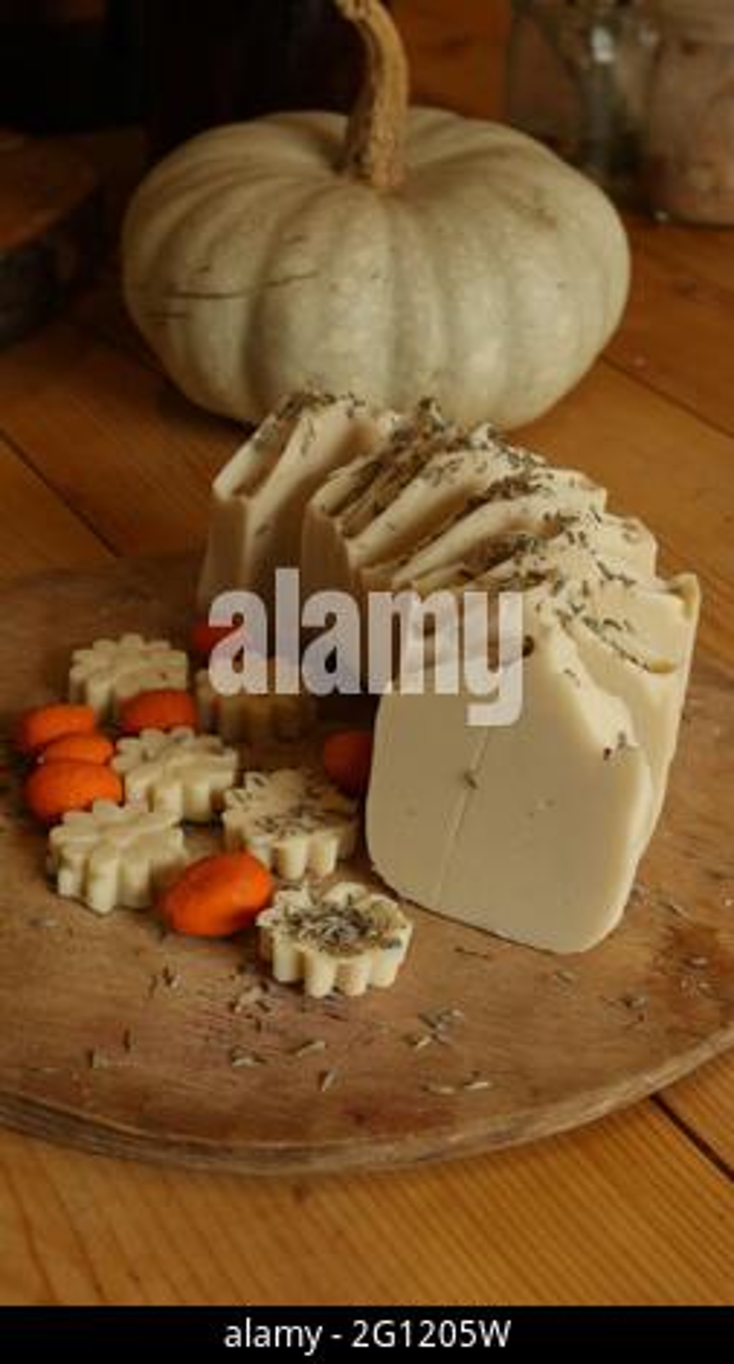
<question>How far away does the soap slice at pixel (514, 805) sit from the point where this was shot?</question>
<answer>About 0.817 m.</answer>
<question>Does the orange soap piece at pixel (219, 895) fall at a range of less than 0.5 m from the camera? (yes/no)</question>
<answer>No.</answer>
